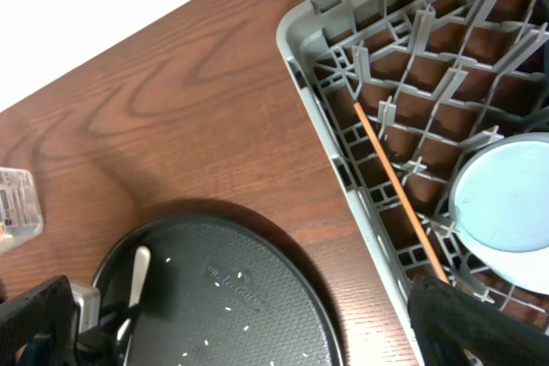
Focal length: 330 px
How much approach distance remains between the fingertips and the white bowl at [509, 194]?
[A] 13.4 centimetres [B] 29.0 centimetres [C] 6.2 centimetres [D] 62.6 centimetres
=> [A] 13.4 centimetres
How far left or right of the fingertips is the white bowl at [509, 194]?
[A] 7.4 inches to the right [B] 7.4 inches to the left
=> [A] 7.4 inches to the right
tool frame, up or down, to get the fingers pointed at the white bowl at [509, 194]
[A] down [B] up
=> [A] down
